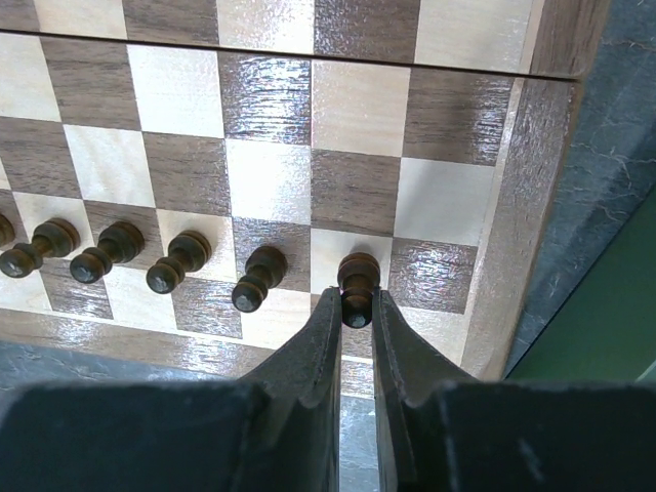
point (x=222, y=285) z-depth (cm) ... 18.6
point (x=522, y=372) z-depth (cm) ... 19.4
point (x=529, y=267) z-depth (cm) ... 15.3
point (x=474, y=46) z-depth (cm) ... 12.5
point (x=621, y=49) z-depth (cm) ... 13.8
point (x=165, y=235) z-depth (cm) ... 18.0
